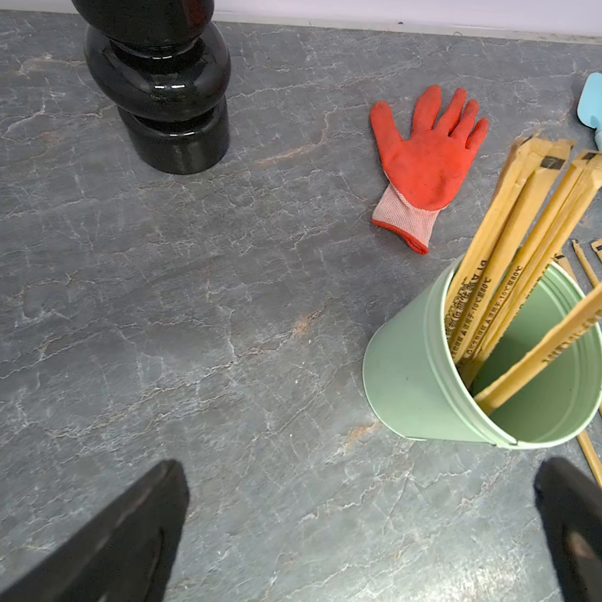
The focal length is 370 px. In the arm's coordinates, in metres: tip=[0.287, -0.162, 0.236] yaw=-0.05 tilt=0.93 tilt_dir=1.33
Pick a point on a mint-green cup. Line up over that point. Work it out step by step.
Mint-green cup: at (420, 398)
Where the gripper would land: (285, 462)
Offset right in the picture ~ 0.069 m
Offset up in the picture ~ 0.035 m
Picture right, in the arm's axes = (cos(yaw), sin(yaw)) = (cos(-0.05), sin(-0.05)) = (0.999, -0.050)
Picture up, in the arm's axes = (-sin(yaw), cos(yaw)) = (0.050, 0.999)
Move = offset right * picture right + offset up * picture up = 0.069 * (0.999, -0.050) + 0.035 * (0.050, 0.999) = (0.071, 0.032) m
New position = tip + move = (0.287, -0.162) + (0.071, 0.032) = (0.358, -0.130) m
Distance to move = sqrt(0.071**2 + 0.032**2) = 0.078 m
Lined up already (within 0.02 m)? 0.078 >= 0.02, so no
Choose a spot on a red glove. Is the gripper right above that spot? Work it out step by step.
Red glove: at (427, 162)
Where the gripper would land: (285, 462)
Offset right in the picture ~ 0.137 m
Offset up in the picture ~ 0.290 m
Picture right, in the arm's axes = (cos(yaw), sin(yaw)) = (cos(-0.05), sin(-0.05)) = (0.999, -0.050)
Picture up, in the arm's axes = (-sin(yaw), cos(yaw)) = (0.050, 0.999)
Move = offset right * picture right + offset up * picture up = 0.137 * (0.999, -0.050) + 0.290 * (0.050, 0.999) = (0.151, 0.283) m
New position = tip + move = (0.287, -0.162) + (0.151, 0.283) = (0.438, 0.121) m
Distance to move = sqrt(0.151**2 + 0.283**2) = 0.321 m
Lined up (within 0.02 m)? 0.321 >= 0.02, so no
